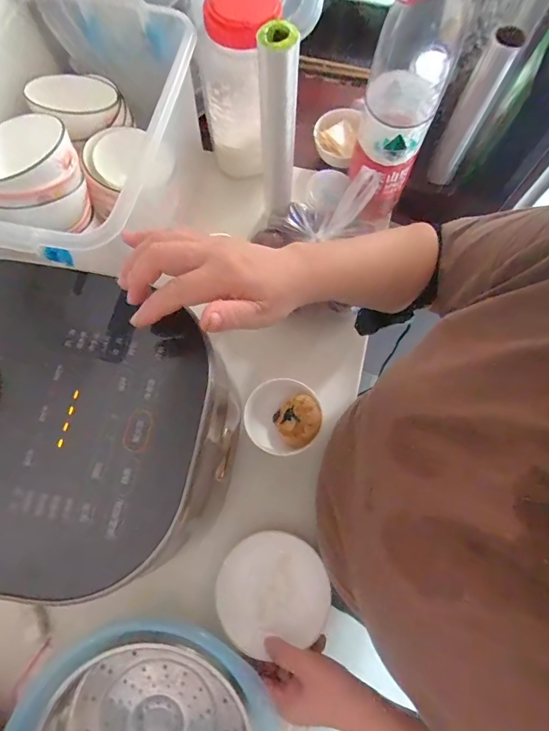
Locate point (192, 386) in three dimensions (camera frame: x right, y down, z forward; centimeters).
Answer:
(-6.5, 1.7, 30.0)

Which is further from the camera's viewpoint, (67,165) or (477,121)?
(477,121)

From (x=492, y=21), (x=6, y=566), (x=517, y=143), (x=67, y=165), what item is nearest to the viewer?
(x=6, y=566)

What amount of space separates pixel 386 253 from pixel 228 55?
35.3 cm

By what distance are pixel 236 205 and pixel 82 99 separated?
10.68 inches

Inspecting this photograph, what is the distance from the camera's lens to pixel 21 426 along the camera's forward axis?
286 mm

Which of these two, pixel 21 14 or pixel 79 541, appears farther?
pixel 21 14

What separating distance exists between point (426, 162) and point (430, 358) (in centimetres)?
46.2

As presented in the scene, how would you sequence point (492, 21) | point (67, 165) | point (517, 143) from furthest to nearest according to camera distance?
point (517, 143), point (492, 21), point (67, 165)

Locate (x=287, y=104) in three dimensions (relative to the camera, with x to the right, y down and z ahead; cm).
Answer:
(1.5, -29.6, 44.0)

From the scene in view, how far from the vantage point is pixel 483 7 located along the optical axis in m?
0.492

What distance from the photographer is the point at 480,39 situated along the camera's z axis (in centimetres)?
52.0

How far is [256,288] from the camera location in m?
0.269

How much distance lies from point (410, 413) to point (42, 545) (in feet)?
0.914

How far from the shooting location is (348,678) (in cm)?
38.3

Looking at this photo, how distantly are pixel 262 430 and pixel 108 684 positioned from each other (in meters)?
0.322

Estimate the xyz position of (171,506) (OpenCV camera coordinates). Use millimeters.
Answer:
(-76, 104, 277)

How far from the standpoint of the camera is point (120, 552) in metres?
0.261

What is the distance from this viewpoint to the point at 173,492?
0.282m

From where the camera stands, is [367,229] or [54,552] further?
[367,229]

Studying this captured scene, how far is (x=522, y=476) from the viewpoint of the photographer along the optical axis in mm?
258

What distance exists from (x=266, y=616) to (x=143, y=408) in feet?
1.060

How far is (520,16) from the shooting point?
0.458m
